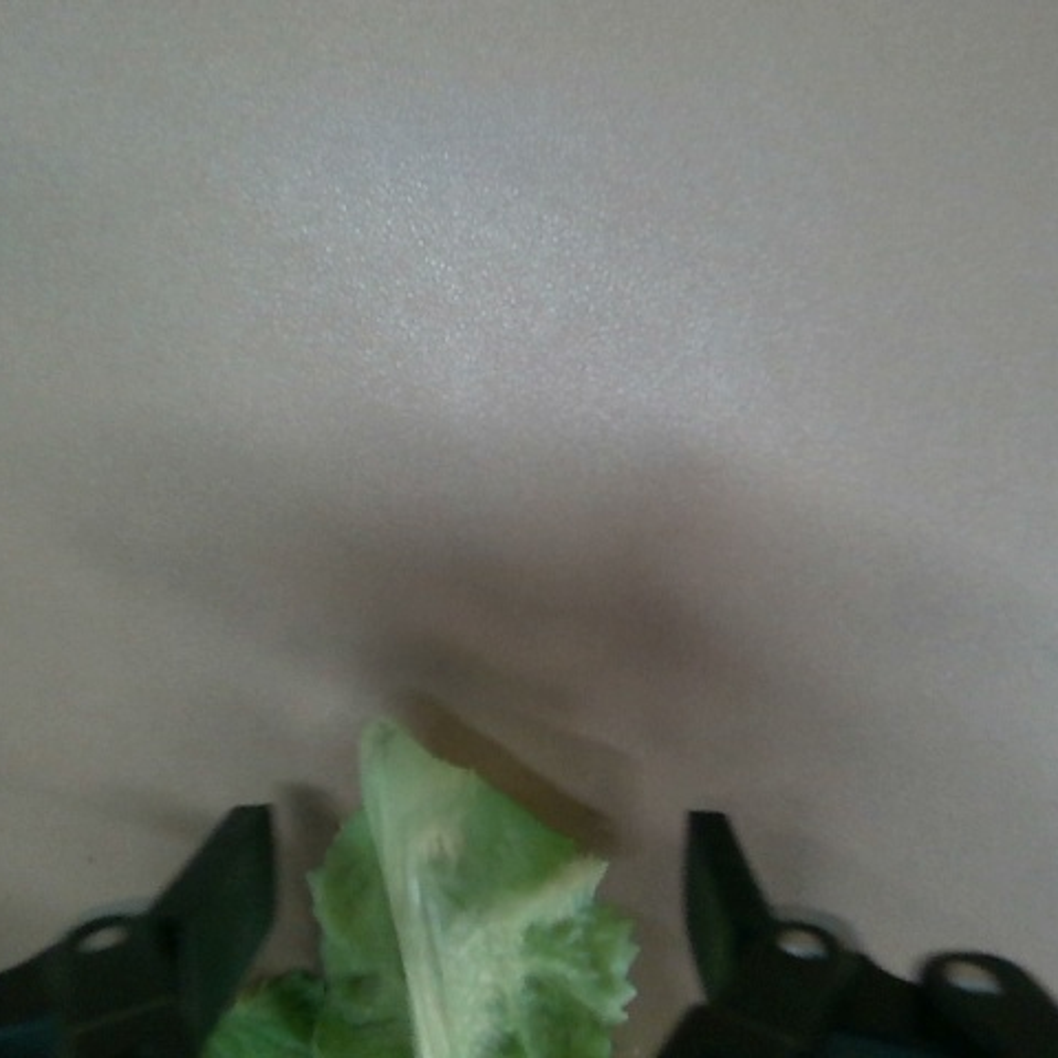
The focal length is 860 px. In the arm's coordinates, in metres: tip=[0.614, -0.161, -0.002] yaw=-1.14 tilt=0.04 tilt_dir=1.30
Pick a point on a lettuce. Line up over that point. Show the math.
Lettuce: pixel (472, 946)
Spot straight below the gripper: (486, 843)
Error right in the picture ≈ -0.001 m
Error up in the picture ≈ -0.009 m
Picture right, in the arm's axes = (cos(yaw), sin(yaw)) = (cos(-1.14), sin(-1.14)) = (0.418, -0.909)
Picture up, in the arm's axes = (-sin(yaw), cos(yaw)) = (0.909, 0.418)
Move = error right × picture right + error up × picture up = -0.001 × (0.418, -0.909) + (-0.009) × (0.909, 0.418) = (-0.009, -0.003) m
New position = tip + move = (0.614, -0.161) + (-0.009, -0.003) = (0.605, -0.164) m
Distance to move = √((-0.009)² + (-0.003)²) = 0.009 m
Lined up before moving (within 0.02 m)? 0.009 < 0.02, so yes
